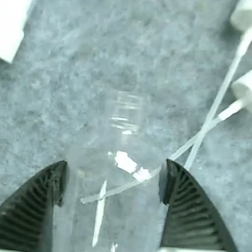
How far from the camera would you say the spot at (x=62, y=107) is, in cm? Around 15.3 centimeters
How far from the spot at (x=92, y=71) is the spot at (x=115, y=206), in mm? Around 75 millimeters
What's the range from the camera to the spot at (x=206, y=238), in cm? Around 8.4 centimeters
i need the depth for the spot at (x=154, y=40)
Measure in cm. Around 15.5 centimeters
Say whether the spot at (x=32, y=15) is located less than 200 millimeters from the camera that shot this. Yes
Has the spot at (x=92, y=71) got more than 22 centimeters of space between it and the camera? No
